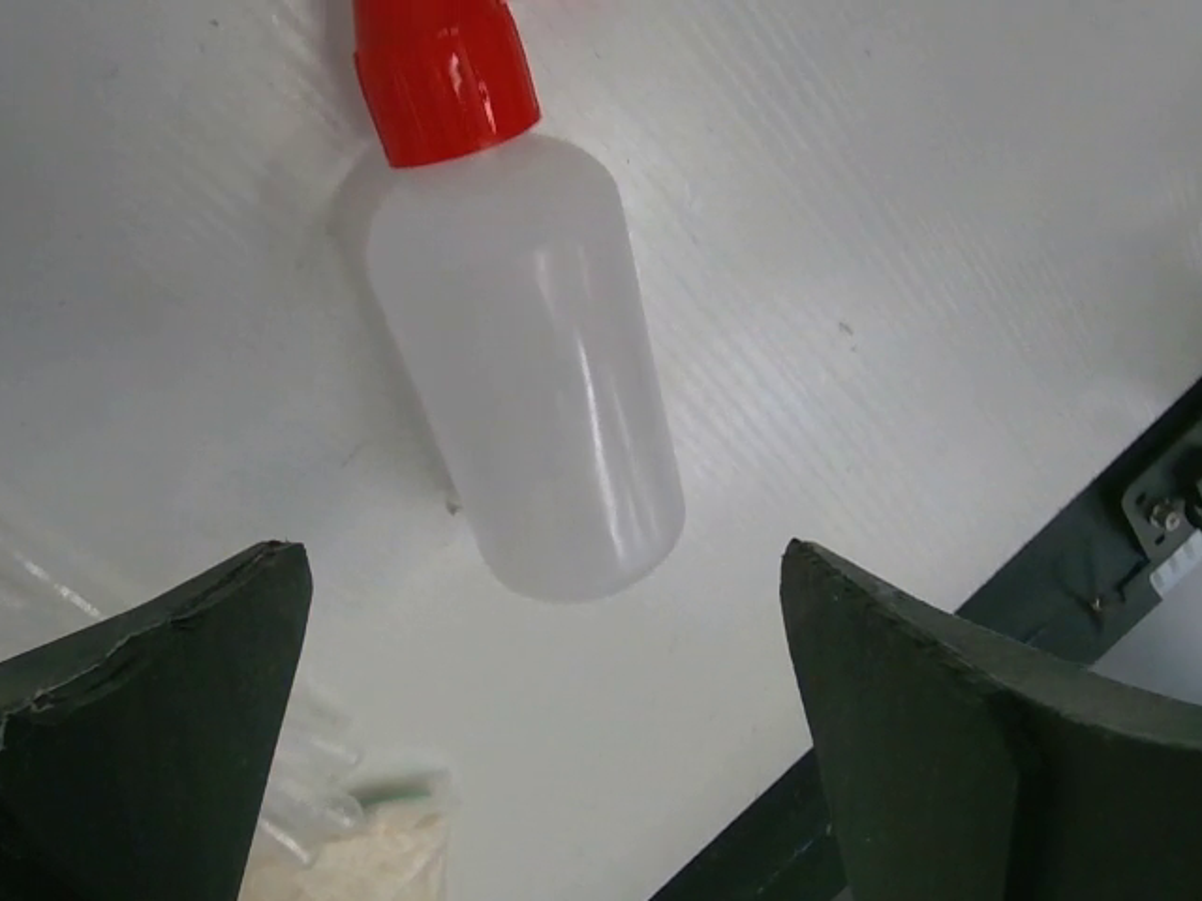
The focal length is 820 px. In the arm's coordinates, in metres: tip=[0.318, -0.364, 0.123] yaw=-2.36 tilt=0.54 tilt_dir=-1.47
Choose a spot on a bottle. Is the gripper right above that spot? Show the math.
Bottle: at (496, 252)
Going straight down, the gripper lands at: (468, 449)
Offset right in the picture ~ 0.005 m
Offset up in the picture ~ 0.047 m
Picture right, in the arm's axes = (cos(yaw), sin(yaw)) = (cos(-2.36), sin(-2.36)) = (-0.710, -0.704)
Picture up, in the arm's axes = (-sin(yaw), cos(yaw)) = (0.704, -0.710)
Move = offset right * picture right + offset up * picture up = 0.005 * (-0.710, -0.704) + 0.047 * (0.704, -0.710) = (0.030, -0.037) m
New position = tip + move = (0.318, -0.364) + (0.030, -0.037) = (0.348, -0.401) m
Length of the move = sqrt(0.030**2 + (-0.037)**2) = 0.048 m
Lined up (within 0.02 m)? 0.048 >= 0.02, so no
